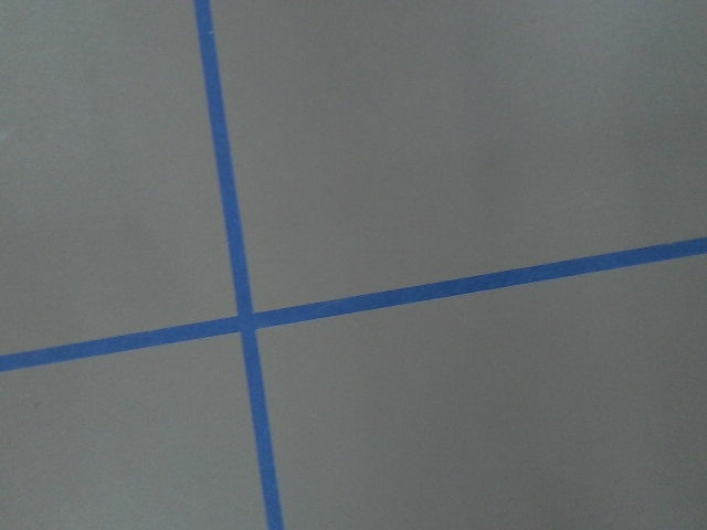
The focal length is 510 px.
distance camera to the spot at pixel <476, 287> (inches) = 12.9
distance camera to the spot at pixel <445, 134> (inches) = 12.9
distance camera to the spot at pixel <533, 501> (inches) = 12.9
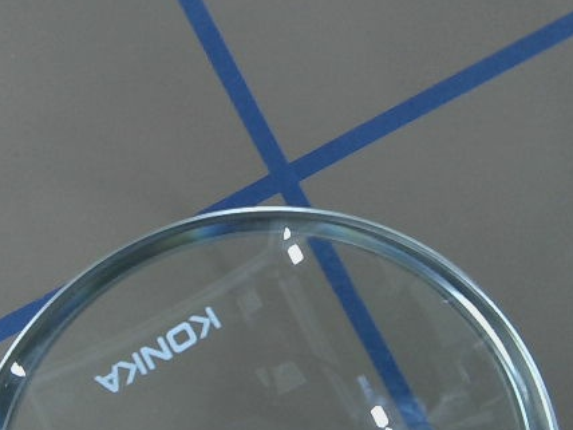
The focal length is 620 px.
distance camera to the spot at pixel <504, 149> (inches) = 11.9
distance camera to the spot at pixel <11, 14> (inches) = 11.4
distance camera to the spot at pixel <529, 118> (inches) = 11.9
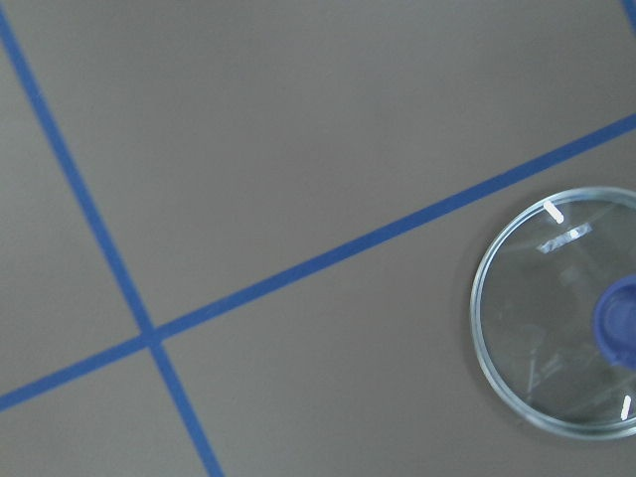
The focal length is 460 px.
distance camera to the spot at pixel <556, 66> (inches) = 12.7
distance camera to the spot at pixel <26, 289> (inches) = 12.6
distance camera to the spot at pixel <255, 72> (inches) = 12.6
